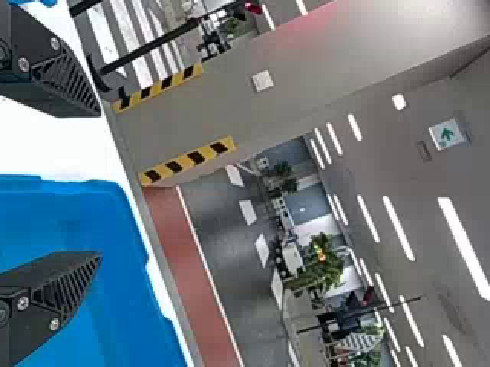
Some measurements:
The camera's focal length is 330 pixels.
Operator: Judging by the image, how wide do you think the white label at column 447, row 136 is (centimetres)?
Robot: approx. 23 cm
